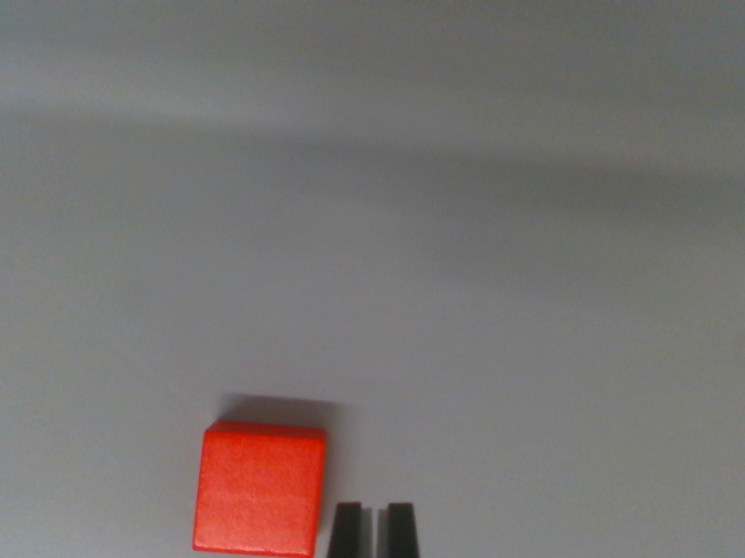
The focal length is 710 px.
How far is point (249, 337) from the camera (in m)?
0.281
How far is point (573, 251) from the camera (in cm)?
28.5
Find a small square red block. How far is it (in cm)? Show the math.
Position in the image: (262, 470)
Edge pixels: (199, 484), (320, 495)
Apparent size = sqrt((320 - 199)^2 + (495 - 484)^2) = 121 px
Actual size: about 4.4 cm
Depth = focal length * actual size / apparent size = 710 * 4.4 / 121 = 25.8 cm
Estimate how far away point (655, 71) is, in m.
0.286
